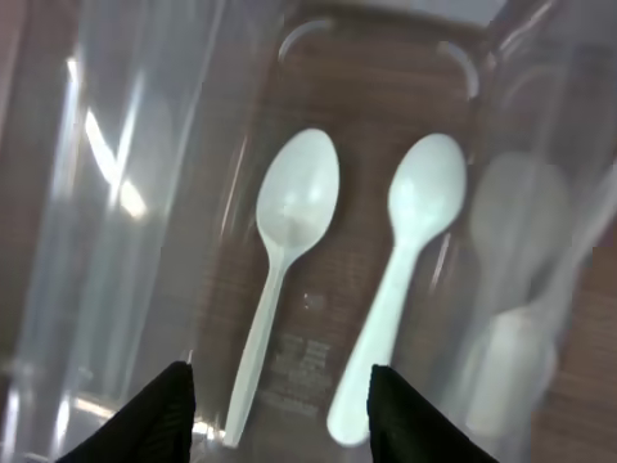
[request] What depth would a depth sensor at the camera report for point (x=100, y=286)?
[reply] ~0.227 m.
[request] From where this photo was taken, how far away is point (x=404, y=27)?
[reply] ~0.209 m.
[request] Could you estimate how far point (x=210, y=190) is from the camera?
[reply] ~0.220 m.
[request] how far away is point (x=81, y=100) from the camera in this shot
[reply] ~0.225 m.
[request] For this image, determine the depth of point (x=104, y=356).
[reply] ~0.227 m.
